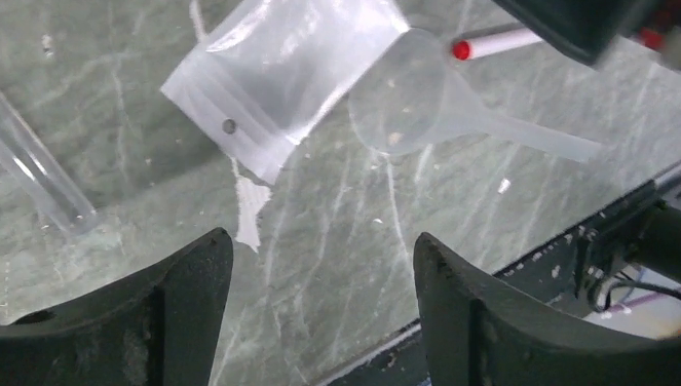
Estimate the distance from the camera to the spot at (638, 20). In mm, please. Digits only.
Answer:
90
What is the Euclidean distance between the spot at (15, 101) and the spot at (654, 232)? In mm, please. Digits only.
Answer:
475
I want to know how far the spot at (15, 101) is from the camera. In mm, please. Digits only.
Answer:
138
Need depth of the spot at (437, 260) from the camera. In mm, please. Digits only.
Answer:
114
If I drew a straight line from the spot at (116, 126) to the spot at (659, 148), how long would it be? In mm, please. Digits only.
Answer:
448
Which is closer to the camera if you compare the spot at (659, 148) and the spot at (116, 126)?
Answer:
spot at (116, 126)
So how far away from us is the spot at (654, 232) in this picture? In mm, please. Digits only.
Answer:
402
